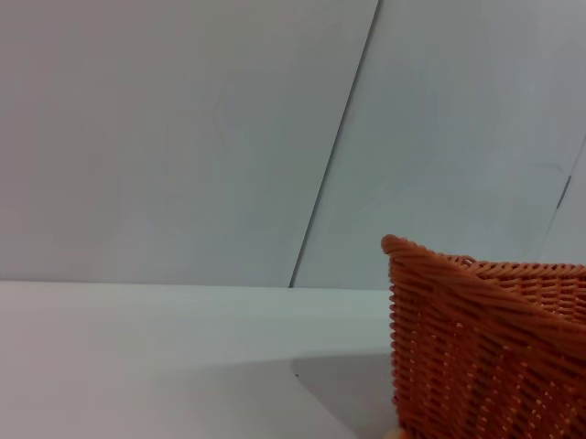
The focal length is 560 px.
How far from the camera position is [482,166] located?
548mm

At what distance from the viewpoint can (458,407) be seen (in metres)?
0.259

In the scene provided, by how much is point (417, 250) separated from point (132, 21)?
21.2 centimetres

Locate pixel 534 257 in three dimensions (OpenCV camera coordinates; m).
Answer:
(0.289, 0.042, 0.659)

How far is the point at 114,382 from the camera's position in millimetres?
287

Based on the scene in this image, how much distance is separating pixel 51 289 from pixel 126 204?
0.236 ft

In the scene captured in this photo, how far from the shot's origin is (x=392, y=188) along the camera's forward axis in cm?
49.6

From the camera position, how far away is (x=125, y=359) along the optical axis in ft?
1.014

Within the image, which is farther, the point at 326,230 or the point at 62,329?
the point at 326,230

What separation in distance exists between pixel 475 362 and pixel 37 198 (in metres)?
0.264

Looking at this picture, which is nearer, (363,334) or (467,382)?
(467,382)

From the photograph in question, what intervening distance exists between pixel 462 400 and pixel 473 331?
0.034 meters

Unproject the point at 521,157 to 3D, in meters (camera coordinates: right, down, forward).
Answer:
(0.239, -0.066, 0.575)

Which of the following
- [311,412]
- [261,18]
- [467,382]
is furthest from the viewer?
[261,18]

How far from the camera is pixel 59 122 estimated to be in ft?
1.088

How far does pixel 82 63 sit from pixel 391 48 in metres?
0.233

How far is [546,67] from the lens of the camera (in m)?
0.543

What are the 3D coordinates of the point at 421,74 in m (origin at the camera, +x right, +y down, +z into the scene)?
(0.111, -0.122, 0.463)

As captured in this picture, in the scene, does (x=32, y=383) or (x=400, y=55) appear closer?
(x=32, y=383)

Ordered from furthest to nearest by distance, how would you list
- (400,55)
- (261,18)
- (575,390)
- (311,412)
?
1. (400,55)
2. (261,18)
3. (311,412)
4. (575,390)

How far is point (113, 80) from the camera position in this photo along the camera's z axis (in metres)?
0.339

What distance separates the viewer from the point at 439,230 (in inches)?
21.68

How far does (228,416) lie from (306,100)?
234 millimetres
